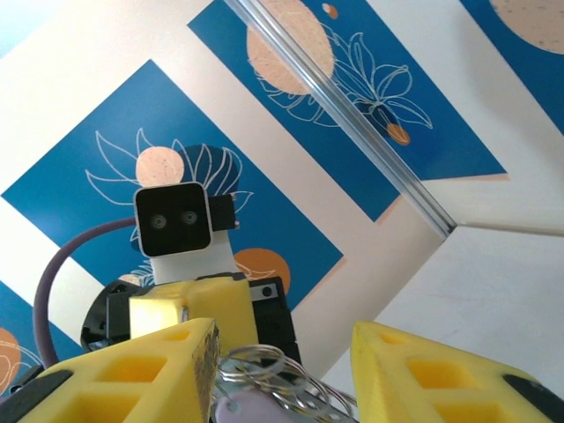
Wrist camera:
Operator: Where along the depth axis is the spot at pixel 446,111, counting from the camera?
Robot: 570 millimeters
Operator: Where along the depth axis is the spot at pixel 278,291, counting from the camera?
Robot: 215 millimeters
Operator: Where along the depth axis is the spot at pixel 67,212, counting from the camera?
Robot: 712 millimeters
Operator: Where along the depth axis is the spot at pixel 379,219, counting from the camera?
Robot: 838 millimeters
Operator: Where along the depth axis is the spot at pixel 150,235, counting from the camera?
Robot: 194 millimeters
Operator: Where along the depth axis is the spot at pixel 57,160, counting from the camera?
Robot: 706 millimeters
